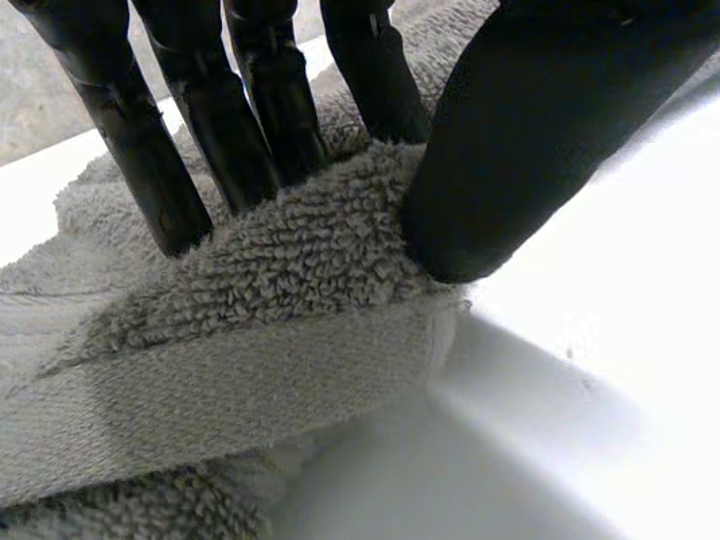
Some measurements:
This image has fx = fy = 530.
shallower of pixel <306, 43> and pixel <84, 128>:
pixel <84, 128>
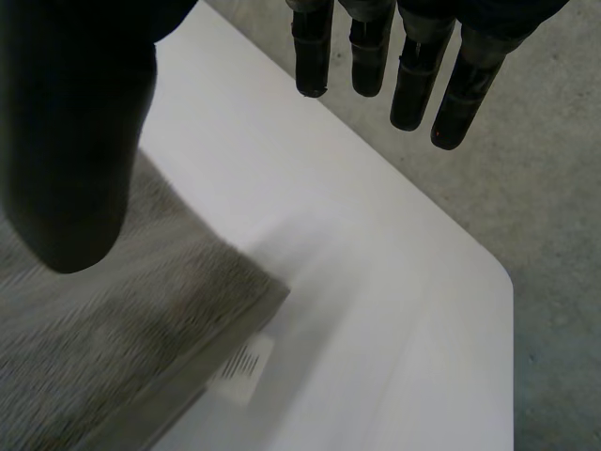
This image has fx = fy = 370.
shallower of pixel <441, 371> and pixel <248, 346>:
pixel <248, 346>
